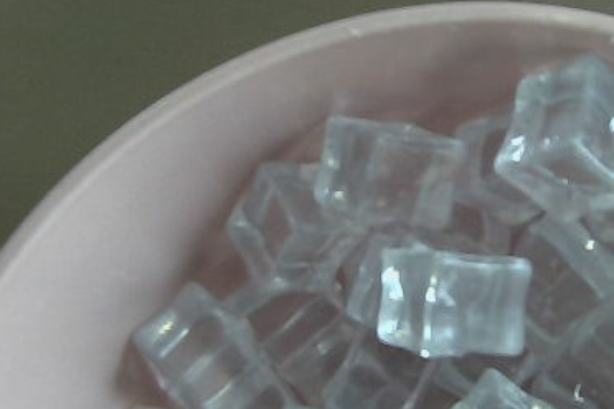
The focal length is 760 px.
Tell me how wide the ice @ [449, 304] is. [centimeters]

About 3.1cm, judging by the image.

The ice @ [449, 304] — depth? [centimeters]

That's 16.1cm.

